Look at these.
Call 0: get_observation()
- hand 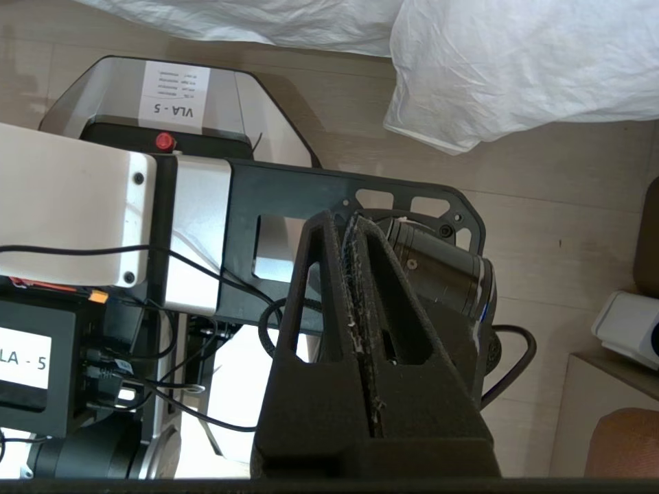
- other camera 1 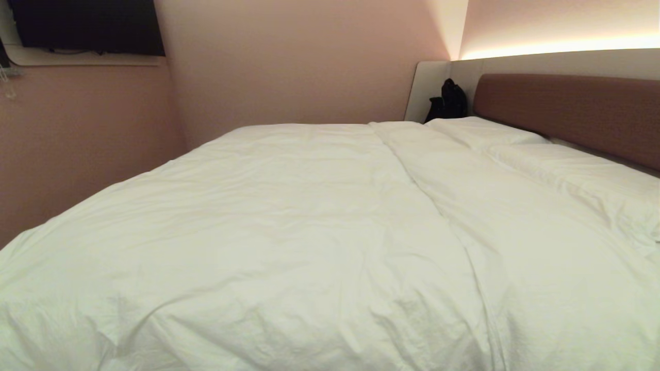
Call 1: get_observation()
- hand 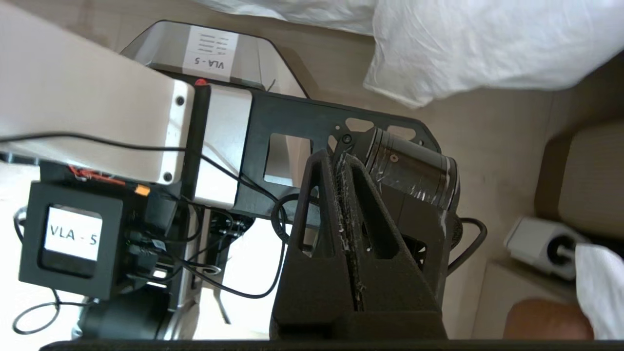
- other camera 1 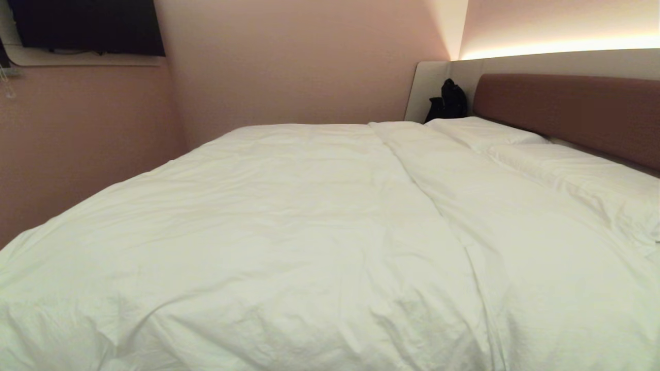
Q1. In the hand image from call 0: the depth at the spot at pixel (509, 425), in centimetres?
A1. 92.6 cm

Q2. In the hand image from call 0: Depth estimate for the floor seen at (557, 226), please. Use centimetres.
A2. 89.0 cm

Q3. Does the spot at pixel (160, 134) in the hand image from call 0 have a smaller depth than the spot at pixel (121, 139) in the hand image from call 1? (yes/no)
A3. no

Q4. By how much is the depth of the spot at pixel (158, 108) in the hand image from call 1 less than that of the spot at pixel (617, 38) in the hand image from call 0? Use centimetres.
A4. 5.7 cm

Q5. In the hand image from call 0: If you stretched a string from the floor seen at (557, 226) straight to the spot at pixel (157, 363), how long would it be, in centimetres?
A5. 77.7 cm

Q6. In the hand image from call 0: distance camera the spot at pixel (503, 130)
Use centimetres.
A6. 56.1 cm

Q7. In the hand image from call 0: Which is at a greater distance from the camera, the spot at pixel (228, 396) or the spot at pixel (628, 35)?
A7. the spot at pixel (228, 396)

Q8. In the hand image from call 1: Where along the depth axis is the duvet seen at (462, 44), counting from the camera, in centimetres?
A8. 45.6 cm

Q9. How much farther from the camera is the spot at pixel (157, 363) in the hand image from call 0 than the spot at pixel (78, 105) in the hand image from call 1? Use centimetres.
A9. 20.9 cm

